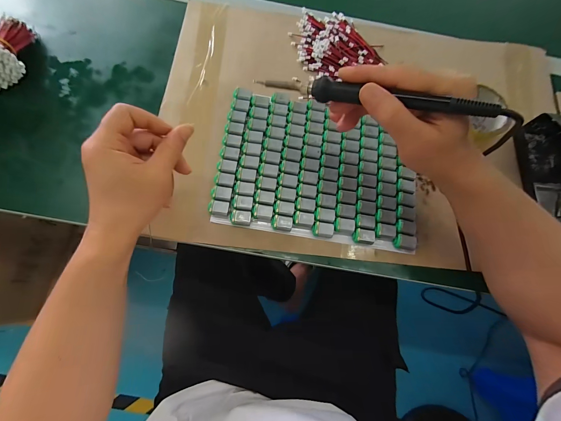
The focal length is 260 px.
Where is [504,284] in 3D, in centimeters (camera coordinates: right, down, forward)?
(24.8, 8.2, 28.6)

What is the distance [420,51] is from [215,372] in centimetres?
71.6

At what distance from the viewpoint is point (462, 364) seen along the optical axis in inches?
40.58

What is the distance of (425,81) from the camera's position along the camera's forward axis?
0.202 metres

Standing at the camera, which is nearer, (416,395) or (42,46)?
(42,46)

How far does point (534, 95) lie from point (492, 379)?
1054 millimetres

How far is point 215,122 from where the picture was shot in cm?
37.9

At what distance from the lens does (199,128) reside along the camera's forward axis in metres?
0.371

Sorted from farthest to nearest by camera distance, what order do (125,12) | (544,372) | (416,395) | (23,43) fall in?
(416,395) > (125,12) > (23,43) > (544,372)

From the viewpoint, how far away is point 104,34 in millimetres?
419

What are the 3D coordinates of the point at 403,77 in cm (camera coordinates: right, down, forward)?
(9.8, -10.6, 20.7)

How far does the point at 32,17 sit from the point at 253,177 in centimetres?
44.2

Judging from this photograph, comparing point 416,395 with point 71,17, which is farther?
point 416,395

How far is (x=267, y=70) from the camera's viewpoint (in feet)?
1.361

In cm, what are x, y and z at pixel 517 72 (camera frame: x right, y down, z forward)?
(41.6, -24.4, 45.5)

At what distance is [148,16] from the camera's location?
42.7 centimetres

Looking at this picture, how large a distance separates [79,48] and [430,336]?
1.425 metres

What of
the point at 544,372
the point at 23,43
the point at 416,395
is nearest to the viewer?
the point at 544,372

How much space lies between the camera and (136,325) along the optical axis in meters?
0.979

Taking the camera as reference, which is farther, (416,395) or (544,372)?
(416,395)

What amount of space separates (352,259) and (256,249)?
12.6cm

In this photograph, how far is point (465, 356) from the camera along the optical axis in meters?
1.028

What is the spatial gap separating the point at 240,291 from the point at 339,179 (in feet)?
1.134
